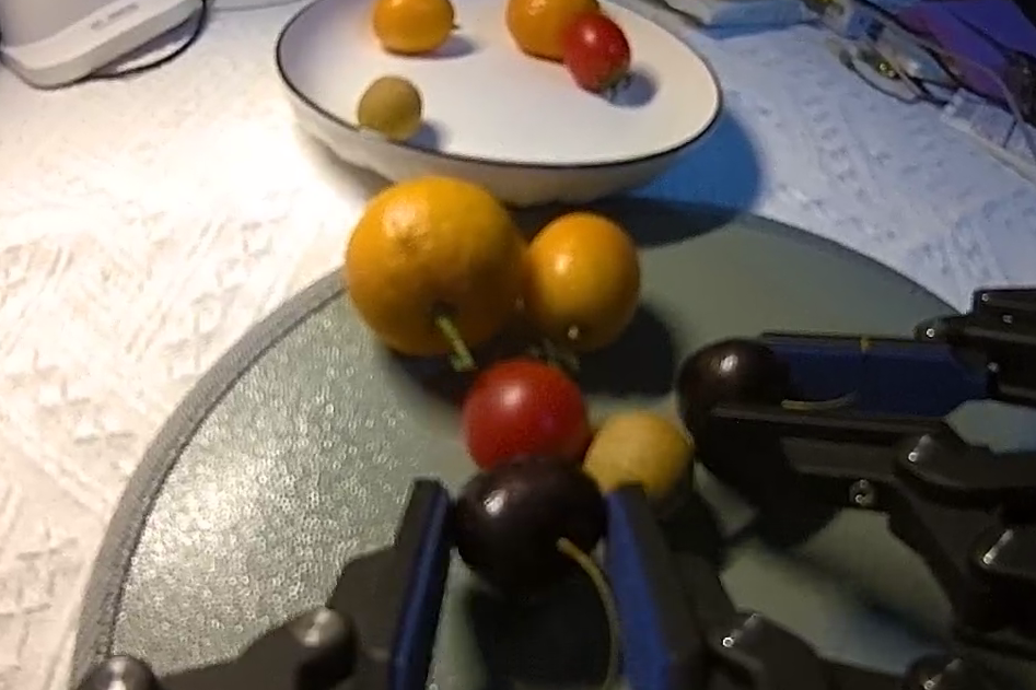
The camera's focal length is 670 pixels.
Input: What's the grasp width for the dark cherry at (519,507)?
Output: It's about 2.7 cm across.
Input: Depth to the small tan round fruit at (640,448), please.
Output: Its depth is about 13.8 cm.
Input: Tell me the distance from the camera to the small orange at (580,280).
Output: Looks like 16.0 cm.
